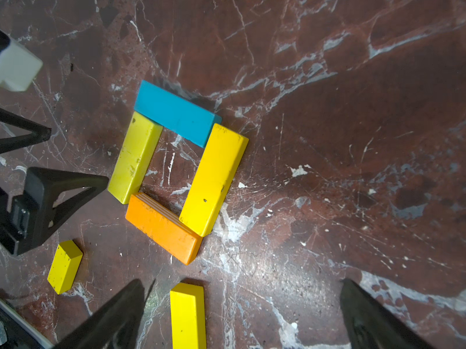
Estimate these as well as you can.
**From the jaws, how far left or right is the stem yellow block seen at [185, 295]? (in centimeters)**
left 5.2

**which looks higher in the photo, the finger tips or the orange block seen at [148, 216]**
The orange block seen at [148, 216].

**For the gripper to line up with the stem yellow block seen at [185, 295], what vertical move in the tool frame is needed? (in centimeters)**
down 8.9

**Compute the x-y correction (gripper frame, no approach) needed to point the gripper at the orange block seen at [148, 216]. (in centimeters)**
left 9.4; down 3.5

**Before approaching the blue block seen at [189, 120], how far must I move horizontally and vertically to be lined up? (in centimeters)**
left 4.7; up 5.1

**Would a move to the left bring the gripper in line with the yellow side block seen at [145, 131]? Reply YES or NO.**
YES.

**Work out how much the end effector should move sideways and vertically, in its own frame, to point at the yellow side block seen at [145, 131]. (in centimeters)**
left 9.6; up 3.7

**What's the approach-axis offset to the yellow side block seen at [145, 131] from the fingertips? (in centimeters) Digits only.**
13.0

